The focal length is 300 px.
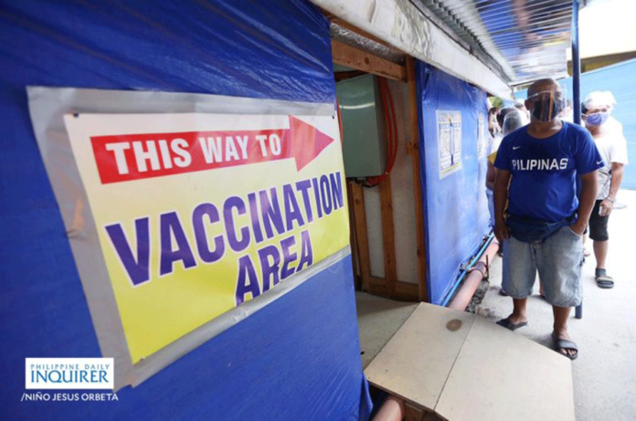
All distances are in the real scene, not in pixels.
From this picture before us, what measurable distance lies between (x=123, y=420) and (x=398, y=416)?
130 centimetres

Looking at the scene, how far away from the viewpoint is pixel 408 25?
1471mm

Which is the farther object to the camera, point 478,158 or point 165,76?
point 478,158

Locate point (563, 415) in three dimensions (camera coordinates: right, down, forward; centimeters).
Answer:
(117, 98, 145)

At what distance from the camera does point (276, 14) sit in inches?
39.6

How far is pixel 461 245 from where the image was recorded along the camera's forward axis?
10.2 ft

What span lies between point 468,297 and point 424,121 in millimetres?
1532

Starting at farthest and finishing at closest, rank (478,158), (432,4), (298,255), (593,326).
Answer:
(478,158) → (593,326) → (432,4) → (298,255)

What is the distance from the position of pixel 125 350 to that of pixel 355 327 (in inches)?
41.4

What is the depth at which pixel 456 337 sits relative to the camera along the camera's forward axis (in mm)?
1958

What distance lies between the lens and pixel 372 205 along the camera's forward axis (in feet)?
8.56

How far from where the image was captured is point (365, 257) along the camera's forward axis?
9.02ft

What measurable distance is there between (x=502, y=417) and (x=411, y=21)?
1.95m

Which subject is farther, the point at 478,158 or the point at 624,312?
the point at 478,158

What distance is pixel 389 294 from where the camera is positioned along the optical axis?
8.74 feet

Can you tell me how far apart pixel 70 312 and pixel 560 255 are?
2.36 meters

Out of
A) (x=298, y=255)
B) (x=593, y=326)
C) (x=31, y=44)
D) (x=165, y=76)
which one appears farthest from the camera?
(x=593, y=326)

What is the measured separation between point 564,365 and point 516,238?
766 mm

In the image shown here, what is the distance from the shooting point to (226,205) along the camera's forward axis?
0.85 m

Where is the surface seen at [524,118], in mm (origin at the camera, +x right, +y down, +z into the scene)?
(2236, -997, 3275)

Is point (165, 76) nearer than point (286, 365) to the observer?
Yes

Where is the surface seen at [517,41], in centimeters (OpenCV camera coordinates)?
(187, -159, 284)

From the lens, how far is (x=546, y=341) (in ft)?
7.09
